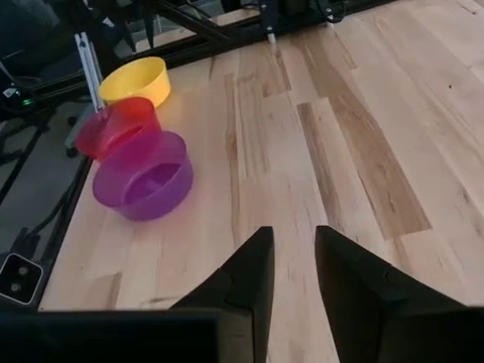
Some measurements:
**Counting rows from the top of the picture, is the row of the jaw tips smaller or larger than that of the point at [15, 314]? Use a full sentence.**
The row number is smaller for the jaw tips.

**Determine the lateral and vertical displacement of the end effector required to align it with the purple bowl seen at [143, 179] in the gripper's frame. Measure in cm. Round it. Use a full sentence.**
To center the purple bowl seen at [143, 179] on the tool axis, the gripper moves 18 cm left and 9 cm down.

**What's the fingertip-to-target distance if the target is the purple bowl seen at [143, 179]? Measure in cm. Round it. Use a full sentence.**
The distance separating the purple bowl seen at [143, 179] from the fingertips is 37 cm.

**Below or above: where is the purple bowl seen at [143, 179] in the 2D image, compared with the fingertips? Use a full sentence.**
The purple bowl seen at [143, 179] appears above the fingertips in the 2D image.

